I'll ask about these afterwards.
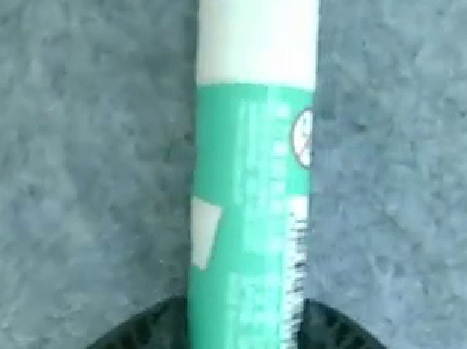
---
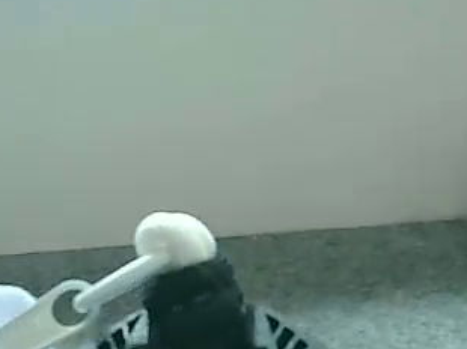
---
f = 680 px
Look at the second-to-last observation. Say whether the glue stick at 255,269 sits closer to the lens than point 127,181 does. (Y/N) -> Y.
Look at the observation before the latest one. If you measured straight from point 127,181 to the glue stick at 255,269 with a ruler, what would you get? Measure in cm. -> About 3.6 centimeters apart.
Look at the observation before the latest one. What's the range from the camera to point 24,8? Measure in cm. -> Estimated at 13.2 centimeters.
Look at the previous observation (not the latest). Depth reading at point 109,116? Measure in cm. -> Around 12.9 centimeters.
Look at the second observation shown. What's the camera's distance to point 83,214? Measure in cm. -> It's about 51.5 centimeters away.
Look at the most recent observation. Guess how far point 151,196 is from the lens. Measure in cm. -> 51.8 centimeters or so.
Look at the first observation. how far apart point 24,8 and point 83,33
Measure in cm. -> 1.3 centimeters or so.
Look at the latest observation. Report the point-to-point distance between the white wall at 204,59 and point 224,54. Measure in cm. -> I'd say 1.4 centimeters.
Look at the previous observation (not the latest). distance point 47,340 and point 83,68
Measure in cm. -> Close to 5.2 centimeters.
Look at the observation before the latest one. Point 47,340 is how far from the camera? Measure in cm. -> It's roughly 12.9 centimeters from the lens.
